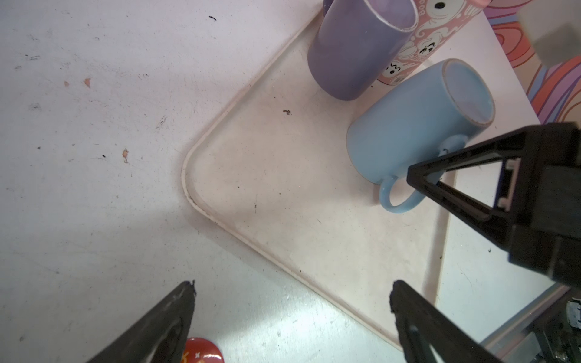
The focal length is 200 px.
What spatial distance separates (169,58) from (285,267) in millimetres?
204

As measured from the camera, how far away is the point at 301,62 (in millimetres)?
245

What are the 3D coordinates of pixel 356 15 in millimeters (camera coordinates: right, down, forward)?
(58, -138, 184)

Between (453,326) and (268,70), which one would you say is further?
(268,70)

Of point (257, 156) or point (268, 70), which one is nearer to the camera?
point (257, 156)

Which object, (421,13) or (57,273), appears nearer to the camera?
(57,273)

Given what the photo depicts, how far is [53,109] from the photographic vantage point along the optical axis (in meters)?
0.147

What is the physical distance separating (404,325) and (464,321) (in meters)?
0.228

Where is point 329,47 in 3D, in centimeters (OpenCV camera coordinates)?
(3.9, -13.0, 21.7)

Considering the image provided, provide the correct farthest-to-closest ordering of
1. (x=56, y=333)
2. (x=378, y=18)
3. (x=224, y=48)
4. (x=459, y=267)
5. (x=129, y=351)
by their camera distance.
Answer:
(x=459, y=267), (x=224, y=48), (x=378, y=18), (x=56, y=333), (x=129, y=351)

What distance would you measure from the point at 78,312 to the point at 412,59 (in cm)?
37.7

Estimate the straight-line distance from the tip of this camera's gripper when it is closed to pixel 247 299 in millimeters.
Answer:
81

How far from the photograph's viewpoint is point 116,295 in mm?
132

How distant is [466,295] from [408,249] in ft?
0.323

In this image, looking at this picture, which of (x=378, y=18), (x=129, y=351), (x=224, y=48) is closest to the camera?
(x=129, y=351)

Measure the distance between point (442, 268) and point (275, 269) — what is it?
186mm

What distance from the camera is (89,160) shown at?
0.146 m

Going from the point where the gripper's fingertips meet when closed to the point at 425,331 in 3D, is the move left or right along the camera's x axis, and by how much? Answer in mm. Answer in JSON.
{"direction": "right", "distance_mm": 47}

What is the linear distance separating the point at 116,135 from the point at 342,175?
0.665 feet

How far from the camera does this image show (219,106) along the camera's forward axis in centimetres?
19.4

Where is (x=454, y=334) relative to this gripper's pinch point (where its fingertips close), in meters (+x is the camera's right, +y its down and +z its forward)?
(0.051, -0.005, -0.031)

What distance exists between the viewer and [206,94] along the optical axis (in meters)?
0.193

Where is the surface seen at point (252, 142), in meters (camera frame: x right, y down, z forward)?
(-0.038, -0.031, 0.193)

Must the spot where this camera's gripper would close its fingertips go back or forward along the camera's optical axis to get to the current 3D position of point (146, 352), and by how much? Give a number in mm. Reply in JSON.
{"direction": "back", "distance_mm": 28}

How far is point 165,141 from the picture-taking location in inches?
6.62

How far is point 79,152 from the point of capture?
0.146 metres

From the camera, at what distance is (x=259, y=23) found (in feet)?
0.792
